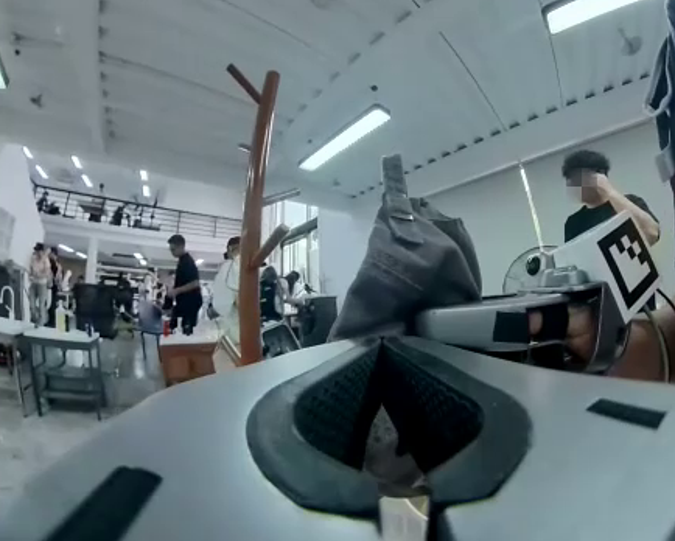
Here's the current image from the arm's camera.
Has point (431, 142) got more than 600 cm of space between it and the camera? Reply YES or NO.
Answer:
NO.
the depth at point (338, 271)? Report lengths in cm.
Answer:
469.0 cm.
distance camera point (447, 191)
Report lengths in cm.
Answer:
292.2 cm.
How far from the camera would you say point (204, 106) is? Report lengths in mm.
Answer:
1772 mm.
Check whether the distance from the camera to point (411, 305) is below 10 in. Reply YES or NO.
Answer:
YES.
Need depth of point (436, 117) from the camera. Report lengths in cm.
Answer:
191.2 cm.
